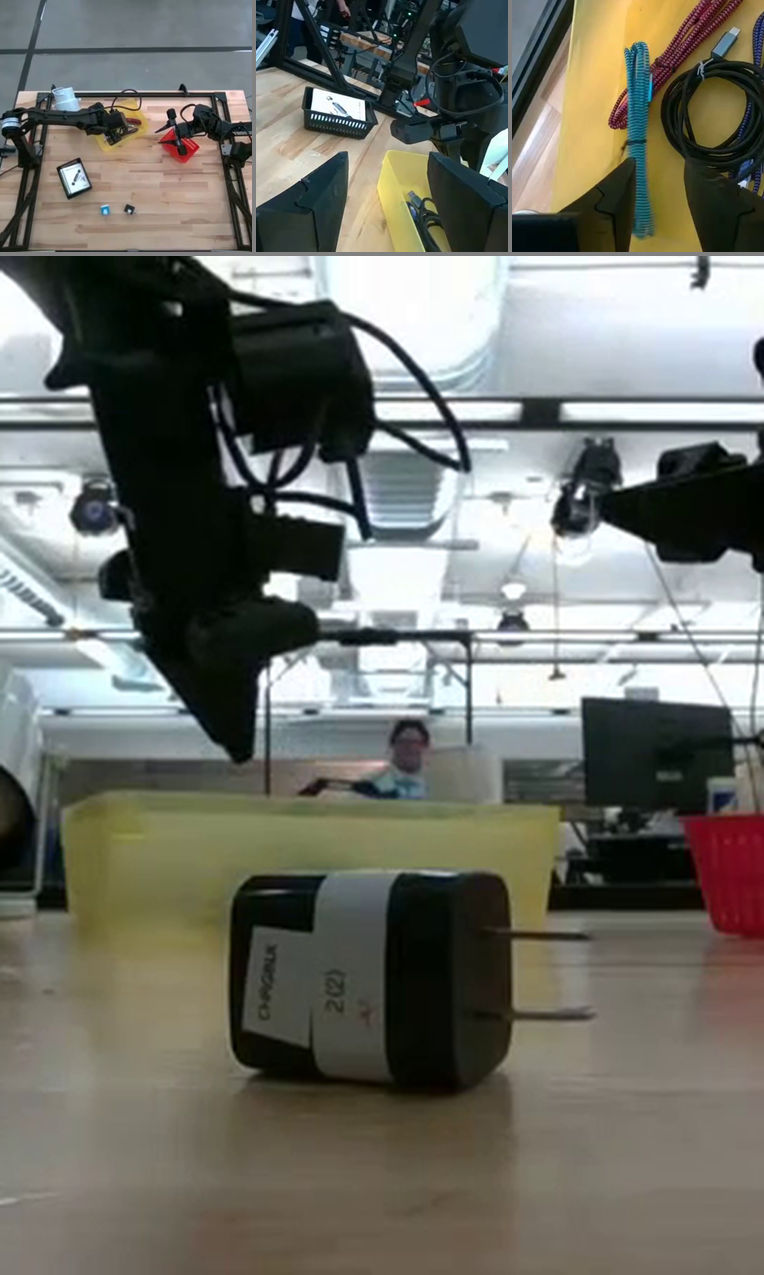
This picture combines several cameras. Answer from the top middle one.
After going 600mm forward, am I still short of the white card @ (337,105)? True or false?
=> False.
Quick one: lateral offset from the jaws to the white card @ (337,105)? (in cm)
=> 8.1 left
